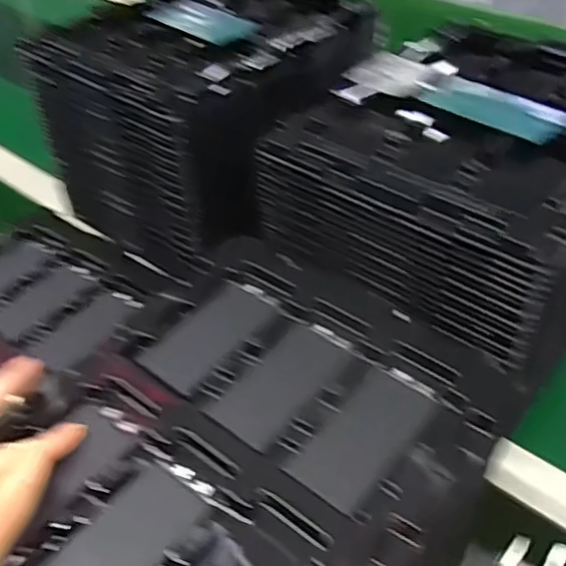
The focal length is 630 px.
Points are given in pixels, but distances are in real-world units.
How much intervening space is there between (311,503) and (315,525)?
11 mm

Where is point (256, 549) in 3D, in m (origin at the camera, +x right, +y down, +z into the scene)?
(-0.012, 0.126, 0.294)

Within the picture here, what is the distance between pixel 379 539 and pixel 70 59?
45.9 centimetres

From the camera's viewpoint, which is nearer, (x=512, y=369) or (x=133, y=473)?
(x=133, y=473)

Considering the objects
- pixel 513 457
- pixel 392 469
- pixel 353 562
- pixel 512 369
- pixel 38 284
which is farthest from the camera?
pixel 38 284

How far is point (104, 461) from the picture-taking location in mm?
329

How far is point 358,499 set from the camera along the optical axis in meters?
0.305

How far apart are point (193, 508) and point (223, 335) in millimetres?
112

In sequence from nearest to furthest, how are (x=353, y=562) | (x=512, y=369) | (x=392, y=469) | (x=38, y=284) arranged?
(x=353, y=562) < (x=392, y=469) < (x=512, y=369) < (x=38, y=284)

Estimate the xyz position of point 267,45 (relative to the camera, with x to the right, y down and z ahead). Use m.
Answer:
(-0.013, -0.201, 0.545)

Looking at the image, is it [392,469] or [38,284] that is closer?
[392,469]

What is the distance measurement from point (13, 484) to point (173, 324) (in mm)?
137

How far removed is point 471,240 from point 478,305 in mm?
42

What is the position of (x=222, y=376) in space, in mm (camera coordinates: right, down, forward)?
(-35, 54, 366)

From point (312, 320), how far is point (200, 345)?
0.232 ft

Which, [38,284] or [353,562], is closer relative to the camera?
[353,562]

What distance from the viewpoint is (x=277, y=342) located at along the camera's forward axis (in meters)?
0.382

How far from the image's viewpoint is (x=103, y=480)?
1.051 feet

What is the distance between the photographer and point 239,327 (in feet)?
1.279

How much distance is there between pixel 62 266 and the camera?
56.3 centimetres

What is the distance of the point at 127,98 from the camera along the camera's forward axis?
502 mm

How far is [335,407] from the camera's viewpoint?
34.5 centimetres

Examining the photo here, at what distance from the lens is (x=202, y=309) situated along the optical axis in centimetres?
40.6
